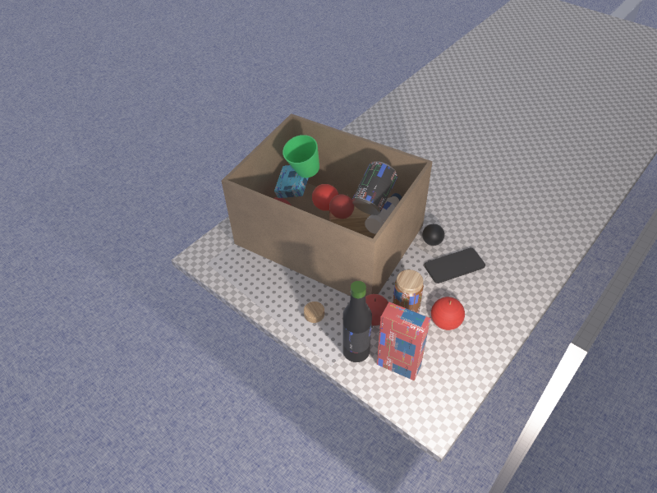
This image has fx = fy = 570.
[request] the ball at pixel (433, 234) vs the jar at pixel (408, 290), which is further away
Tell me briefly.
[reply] The more distant is the ball.
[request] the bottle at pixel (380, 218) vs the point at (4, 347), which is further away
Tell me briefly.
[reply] The more distant is the point at (4, 347).
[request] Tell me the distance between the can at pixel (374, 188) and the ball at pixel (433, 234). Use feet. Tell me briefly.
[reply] Best guess: 0.7ft.
